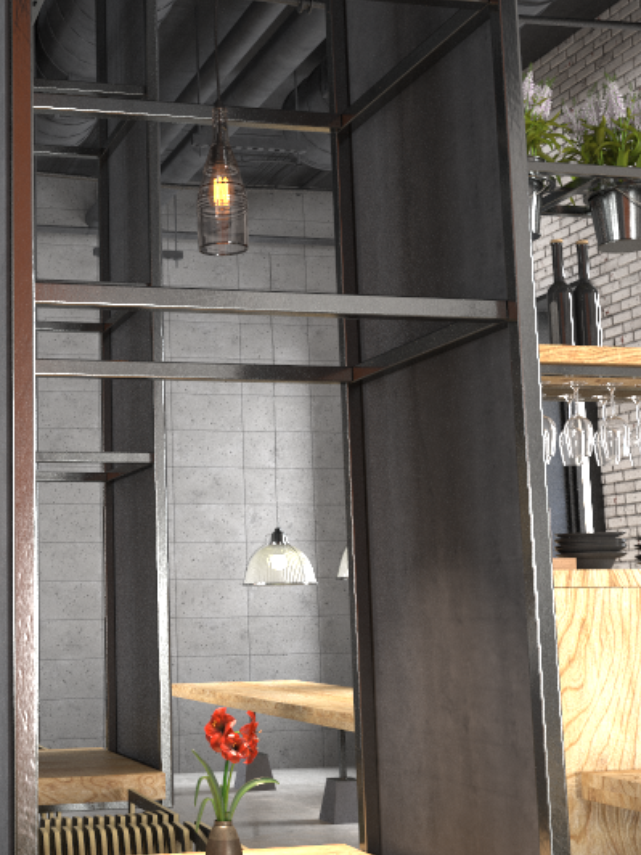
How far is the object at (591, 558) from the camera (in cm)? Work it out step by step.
Edge pixels: (559, 554), (625, 554)
Actual size ≈ 24.2 cm
Size in the image = 625 - 559 = 66 px
Focal length ≈ 1420 px
Depth = focal length · actual size / size in the image = 1420 · 24.2 / 66 = 520.7 cm
